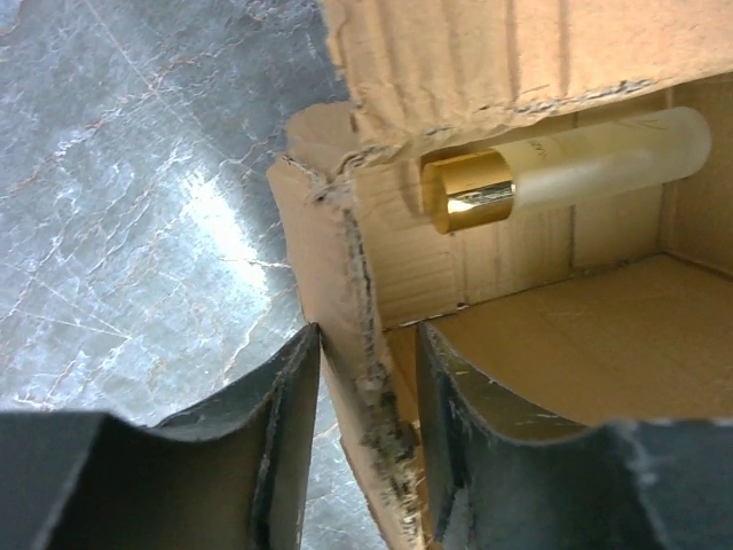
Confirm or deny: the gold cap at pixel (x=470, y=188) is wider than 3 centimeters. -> Yes
